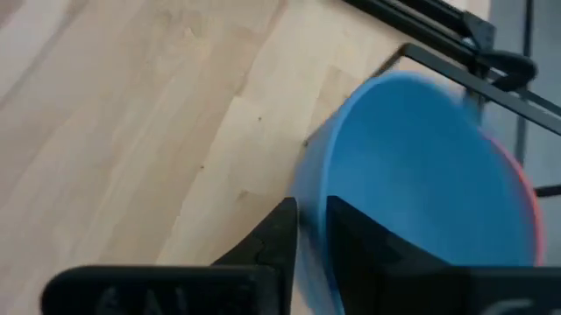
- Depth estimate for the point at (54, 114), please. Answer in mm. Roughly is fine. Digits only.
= 272
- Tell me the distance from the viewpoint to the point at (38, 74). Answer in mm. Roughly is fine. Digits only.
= 278
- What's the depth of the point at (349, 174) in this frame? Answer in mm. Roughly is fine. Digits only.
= 166
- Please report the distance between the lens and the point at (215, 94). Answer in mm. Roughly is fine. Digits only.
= 319
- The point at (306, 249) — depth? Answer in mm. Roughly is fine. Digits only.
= 107
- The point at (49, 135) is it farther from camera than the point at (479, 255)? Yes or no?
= yes
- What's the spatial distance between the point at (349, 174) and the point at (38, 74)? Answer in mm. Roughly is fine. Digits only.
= 317
